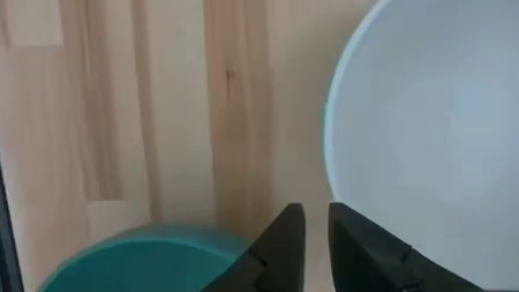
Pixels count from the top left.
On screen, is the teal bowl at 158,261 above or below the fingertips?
below
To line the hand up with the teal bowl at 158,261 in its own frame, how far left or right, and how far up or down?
left 9.0 cm, down 9.7 cm
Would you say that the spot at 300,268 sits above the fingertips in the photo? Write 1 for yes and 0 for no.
0
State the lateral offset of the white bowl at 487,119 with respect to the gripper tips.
right 10.1 cm
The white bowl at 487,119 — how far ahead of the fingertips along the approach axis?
9.9 cm
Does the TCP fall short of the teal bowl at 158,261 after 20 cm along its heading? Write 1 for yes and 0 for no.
0
